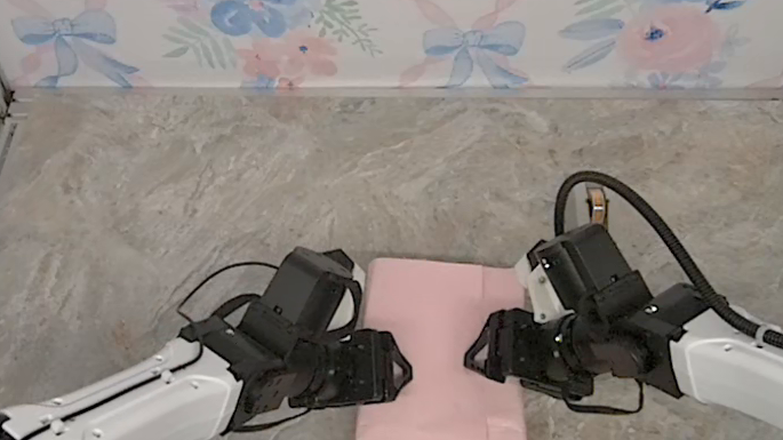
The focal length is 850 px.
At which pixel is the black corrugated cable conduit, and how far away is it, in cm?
(756, 326), 59.1 cm
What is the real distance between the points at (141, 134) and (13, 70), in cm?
23.4
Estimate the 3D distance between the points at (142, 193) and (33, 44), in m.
0.287
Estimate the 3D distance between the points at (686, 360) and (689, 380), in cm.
1.7
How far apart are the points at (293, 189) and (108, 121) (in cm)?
29.4
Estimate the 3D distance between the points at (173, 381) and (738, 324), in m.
0.398
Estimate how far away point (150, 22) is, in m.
1.188
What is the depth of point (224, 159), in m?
1.168
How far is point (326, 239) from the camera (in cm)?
108.7
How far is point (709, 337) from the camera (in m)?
0.613
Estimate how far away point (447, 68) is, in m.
1.265
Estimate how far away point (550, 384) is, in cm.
80.3
